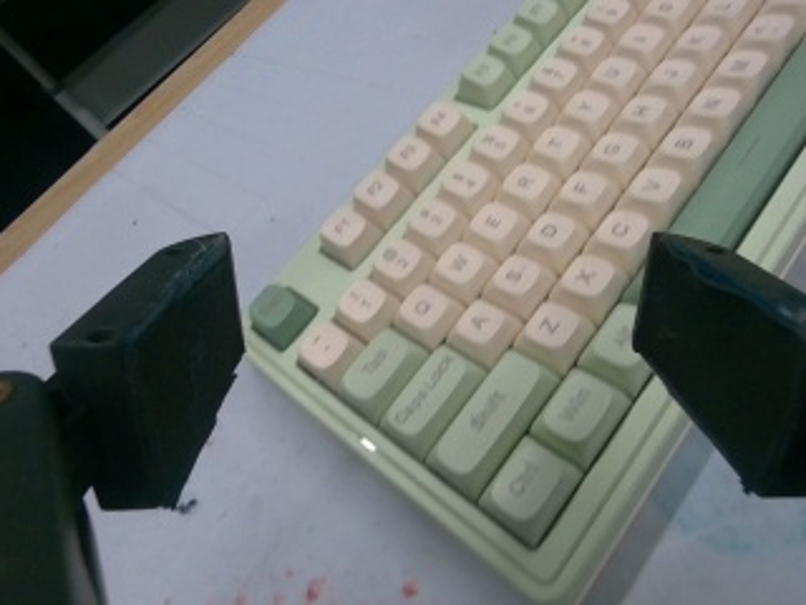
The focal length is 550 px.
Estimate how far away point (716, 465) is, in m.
0.148
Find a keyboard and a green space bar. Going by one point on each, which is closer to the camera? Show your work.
Keyboard: at (638, 119), depth: about 18.3 cm
Green space bar: at (716, 218), depth: about 15.6 cm
Comparison: 15.6 < 18.3
Answer: green space bar
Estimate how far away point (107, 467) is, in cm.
7.3
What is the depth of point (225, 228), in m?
0.288
